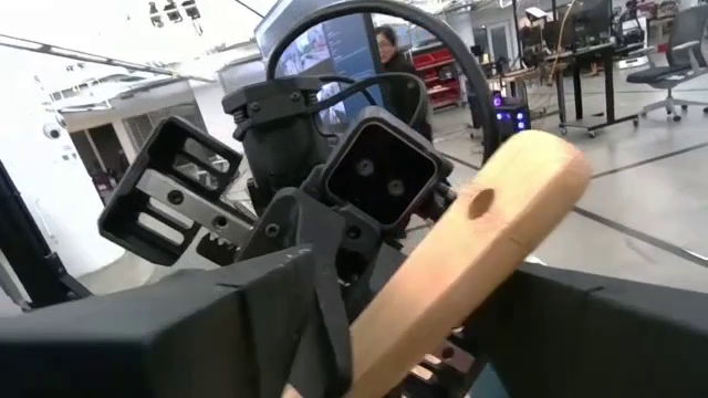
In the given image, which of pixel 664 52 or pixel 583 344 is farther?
pixel 664 52

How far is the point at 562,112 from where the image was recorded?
4440 mm

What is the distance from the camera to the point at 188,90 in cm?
459.6

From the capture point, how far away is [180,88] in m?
4.558

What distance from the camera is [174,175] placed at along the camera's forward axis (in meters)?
0.152

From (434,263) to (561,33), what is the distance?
486.1 centimetres

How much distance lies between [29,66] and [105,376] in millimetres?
4707

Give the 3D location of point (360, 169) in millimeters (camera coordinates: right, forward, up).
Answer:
(3, 174, 15)

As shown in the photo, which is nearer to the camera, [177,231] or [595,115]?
[177,231]

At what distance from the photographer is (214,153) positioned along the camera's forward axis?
5.97 inches

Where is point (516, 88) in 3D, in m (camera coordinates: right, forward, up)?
(2.106, 4.644, 1.451)

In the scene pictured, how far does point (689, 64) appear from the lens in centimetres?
377.0

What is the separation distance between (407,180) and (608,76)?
496.9 cm

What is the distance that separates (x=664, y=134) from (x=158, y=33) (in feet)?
18.317

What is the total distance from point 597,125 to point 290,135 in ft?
15.933

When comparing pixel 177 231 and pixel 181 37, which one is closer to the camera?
pixel 177 231

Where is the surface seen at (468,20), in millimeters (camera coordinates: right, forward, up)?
(1571, 4899, 2473)

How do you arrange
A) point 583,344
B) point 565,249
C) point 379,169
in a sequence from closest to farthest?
point 583,344, point 379,169, point 565,249

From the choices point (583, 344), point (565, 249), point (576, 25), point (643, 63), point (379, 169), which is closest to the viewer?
point (583, 344)

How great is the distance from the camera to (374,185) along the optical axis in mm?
177

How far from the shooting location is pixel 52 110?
3.487 metres

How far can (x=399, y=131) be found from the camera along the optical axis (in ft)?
0.554

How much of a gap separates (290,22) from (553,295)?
3.426ft
